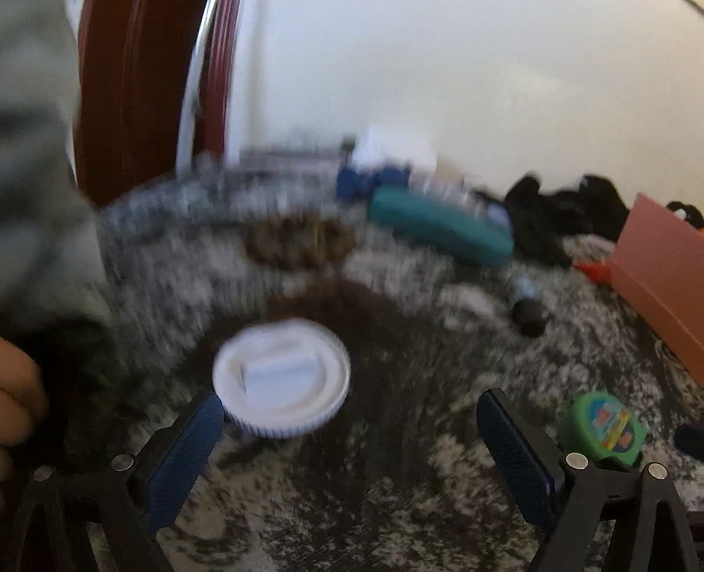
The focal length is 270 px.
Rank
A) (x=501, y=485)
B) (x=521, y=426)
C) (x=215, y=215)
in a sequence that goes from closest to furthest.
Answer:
(x=521, y=426), (x=501, y=485), (x=215, y=215)

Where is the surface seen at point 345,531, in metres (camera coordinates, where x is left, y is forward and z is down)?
(0.001, 0.084, 0.090)

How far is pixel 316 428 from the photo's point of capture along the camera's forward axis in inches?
4.80

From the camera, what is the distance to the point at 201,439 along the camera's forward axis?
0.257ft

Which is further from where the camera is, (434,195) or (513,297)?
(434,195)

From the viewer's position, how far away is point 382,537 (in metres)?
0.08

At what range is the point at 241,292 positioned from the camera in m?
0.19

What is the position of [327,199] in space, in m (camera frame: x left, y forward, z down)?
(0.027, 0.378, -0.129)

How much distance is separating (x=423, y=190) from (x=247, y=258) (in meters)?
0.22

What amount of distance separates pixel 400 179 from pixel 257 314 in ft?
0.90

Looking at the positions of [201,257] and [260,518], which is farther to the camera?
[201,257]

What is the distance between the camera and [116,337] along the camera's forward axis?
14.1 centimetres

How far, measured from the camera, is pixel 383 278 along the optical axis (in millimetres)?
232

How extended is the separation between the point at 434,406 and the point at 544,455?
8.5 cm

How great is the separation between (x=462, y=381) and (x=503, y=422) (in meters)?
0.09

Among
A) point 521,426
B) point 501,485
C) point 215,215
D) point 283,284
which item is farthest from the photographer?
point 215,215

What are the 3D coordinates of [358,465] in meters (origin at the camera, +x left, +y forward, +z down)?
(-0.005, 0.109, 0.072)

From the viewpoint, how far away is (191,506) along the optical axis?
3.20 inches

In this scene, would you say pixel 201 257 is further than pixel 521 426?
Yes

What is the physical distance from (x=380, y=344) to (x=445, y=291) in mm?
93

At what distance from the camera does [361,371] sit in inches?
6.00

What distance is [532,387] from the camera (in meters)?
0.15

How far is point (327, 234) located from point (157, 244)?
16.7 centimetres
